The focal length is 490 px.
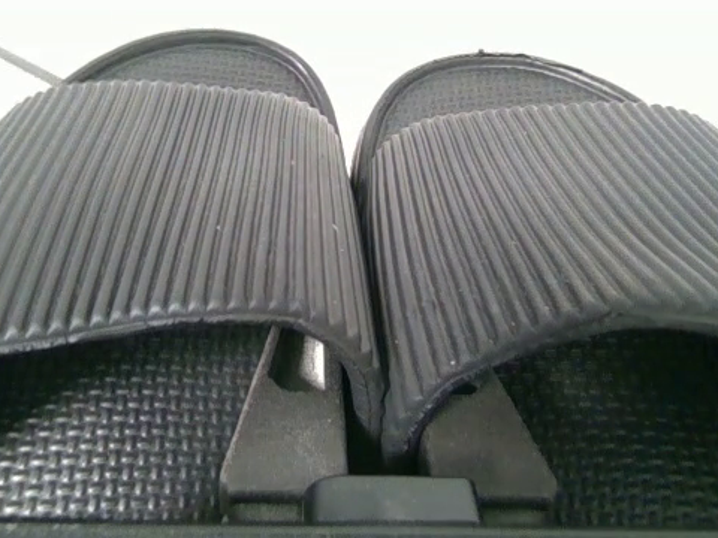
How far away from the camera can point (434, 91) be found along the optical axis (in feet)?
0.465

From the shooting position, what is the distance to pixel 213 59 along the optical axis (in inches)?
5.64

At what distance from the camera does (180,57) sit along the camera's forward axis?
0.463 feet

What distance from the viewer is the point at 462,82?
5.71 inches

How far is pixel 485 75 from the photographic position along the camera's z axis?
0.148 metres
